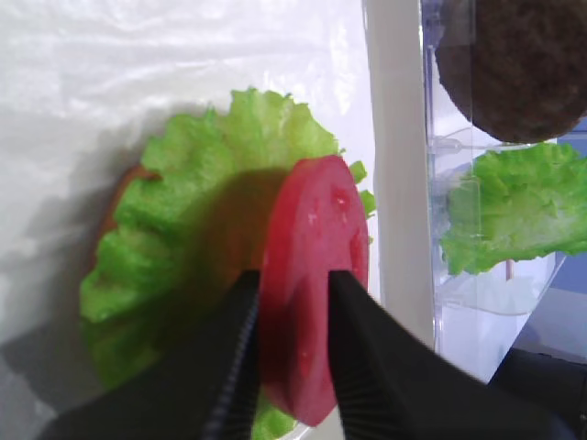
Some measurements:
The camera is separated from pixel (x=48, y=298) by 115 mm.
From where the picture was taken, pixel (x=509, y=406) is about 59 mm away.
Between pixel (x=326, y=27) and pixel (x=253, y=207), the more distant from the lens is pixel (x=326, y=27).
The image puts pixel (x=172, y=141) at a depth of 118 mm.
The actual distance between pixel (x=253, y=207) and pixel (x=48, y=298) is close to 58 mm.
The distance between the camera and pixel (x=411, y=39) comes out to 206 mm.
